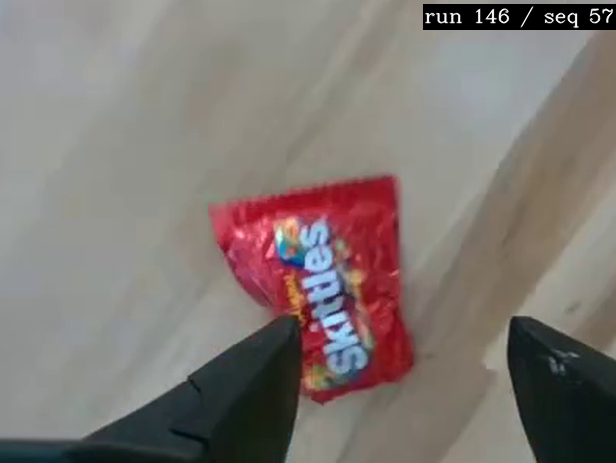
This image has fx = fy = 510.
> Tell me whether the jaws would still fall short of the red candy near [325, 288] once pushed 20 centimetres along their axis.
No.
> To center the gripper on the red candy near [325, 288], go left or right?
Left.
